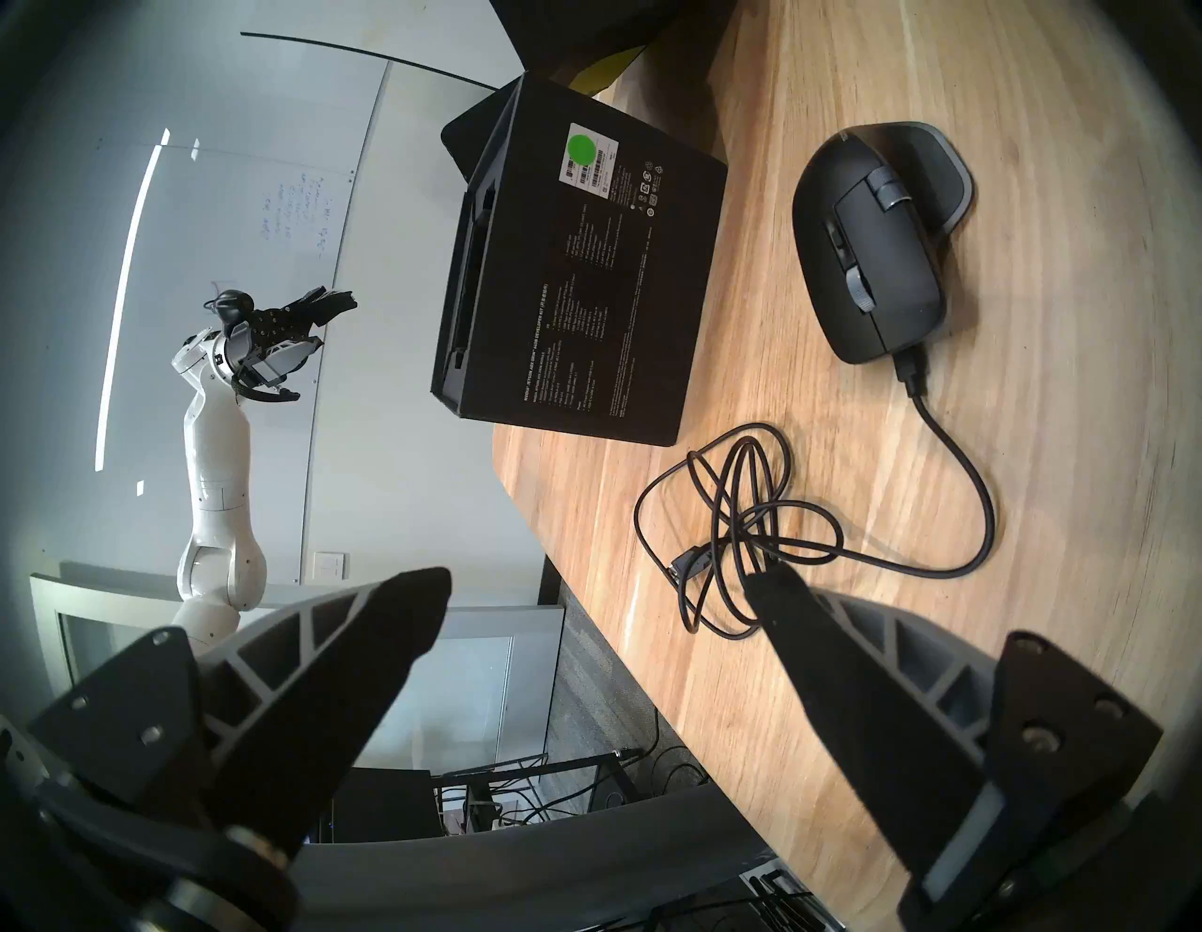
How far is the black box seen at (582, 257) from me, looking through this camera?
Around 27.6 centimeters.
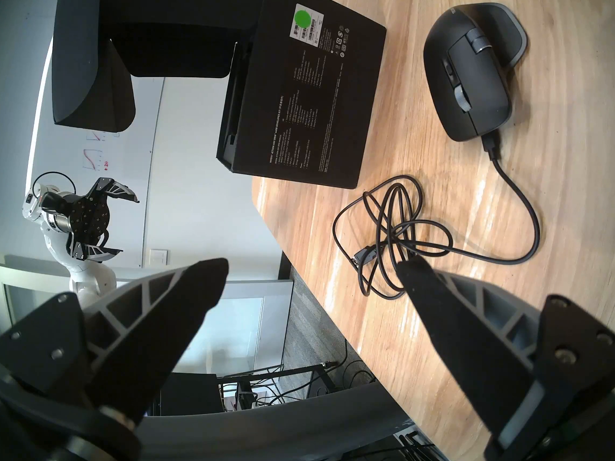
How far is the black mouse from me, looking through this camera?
Around 15.4 centimeters.
